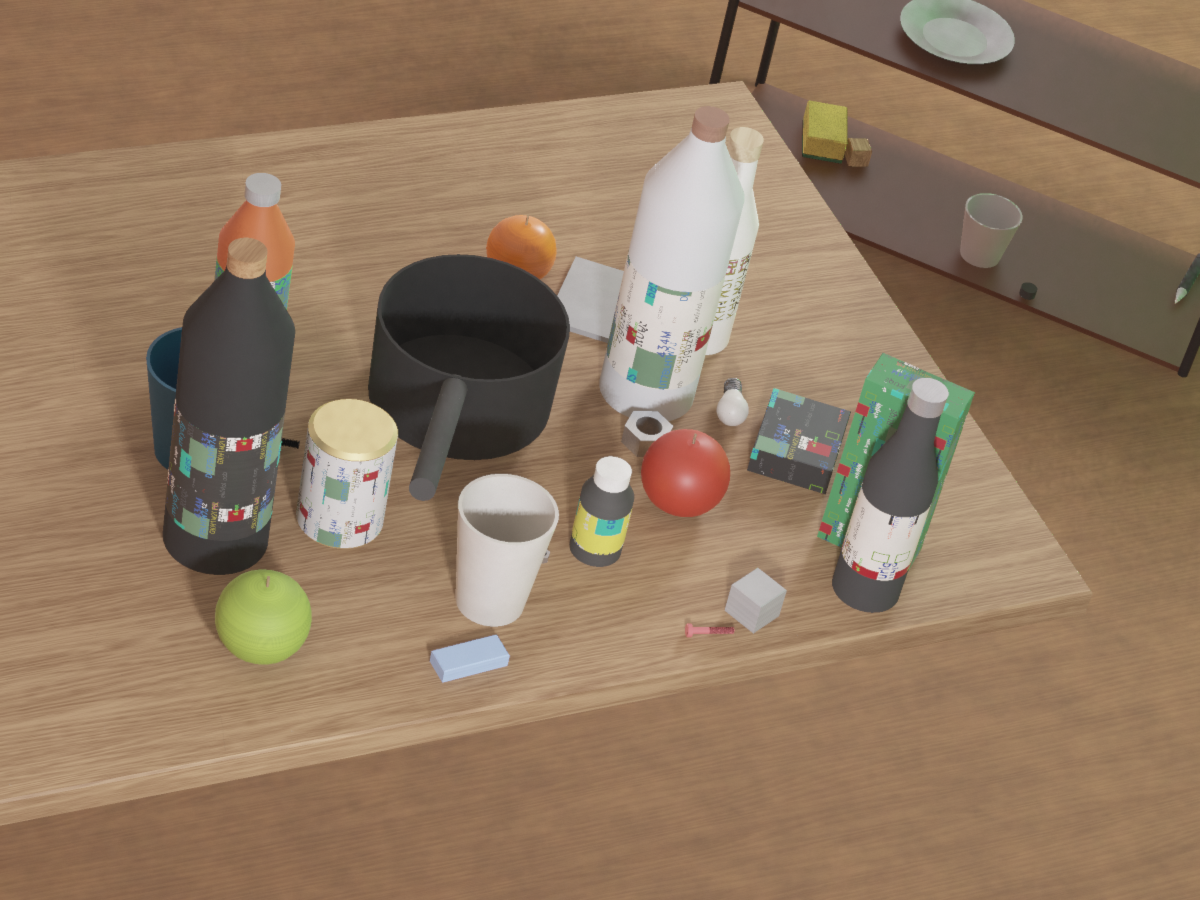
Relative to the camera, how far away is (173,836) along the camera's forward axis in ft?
11.084

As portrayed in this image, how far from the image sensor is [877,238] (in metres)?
4.418

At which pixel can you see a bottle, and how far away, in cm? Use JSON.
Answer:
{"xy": [603, 514], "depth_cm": 246.2}

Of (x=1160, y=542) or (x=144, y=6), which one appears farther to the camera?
(x=144, y=6)

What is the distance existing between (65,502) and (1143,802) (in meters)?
1.708

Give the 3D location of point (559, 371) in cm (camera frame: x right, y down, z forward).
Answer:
(-3.6, -6.9, 257.9)

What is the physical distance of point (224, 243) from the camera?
8.217 ft

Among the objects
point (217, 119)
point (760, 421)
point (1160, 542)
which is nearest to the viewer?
point (760, 421)

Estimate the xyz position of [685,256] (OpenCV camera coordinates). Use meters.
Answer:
(0.073, -0.166, 2.521)

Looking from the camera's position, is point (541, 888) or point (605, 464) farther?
point (541, 888)

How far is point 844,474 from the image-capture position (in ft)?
8.272

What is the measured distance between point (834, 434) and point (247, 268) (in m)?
0.635

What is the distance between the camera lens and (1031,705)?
3.766m

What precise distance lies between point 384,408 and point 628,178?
0.461 meters

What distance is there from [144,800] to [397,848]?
0.299 m

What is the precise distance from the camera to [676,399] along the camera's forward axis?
2640mm

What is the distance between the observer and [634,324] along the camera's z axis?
2.587 meters

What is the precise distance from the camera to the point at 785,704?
3694 mm
